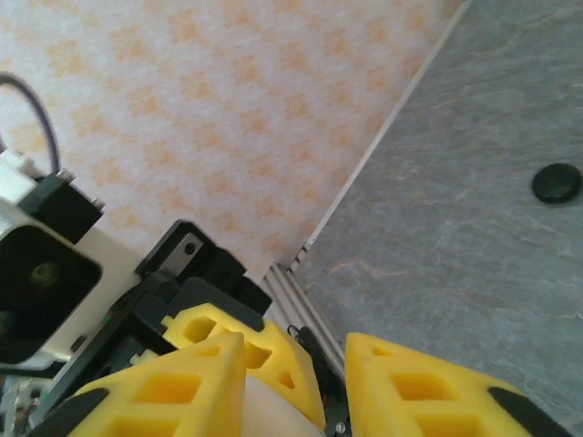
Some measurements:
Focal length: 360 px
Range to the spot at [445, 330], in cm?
45.8 centimeters

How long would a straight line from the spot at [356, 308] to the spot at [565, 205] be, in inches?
12.8 inches

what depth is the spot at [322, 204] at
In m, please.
0.838 meters

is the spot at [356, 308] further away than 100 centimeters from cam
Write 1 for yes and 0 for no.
0

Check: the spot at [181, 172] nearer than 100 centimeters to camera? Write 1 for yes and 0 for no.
1

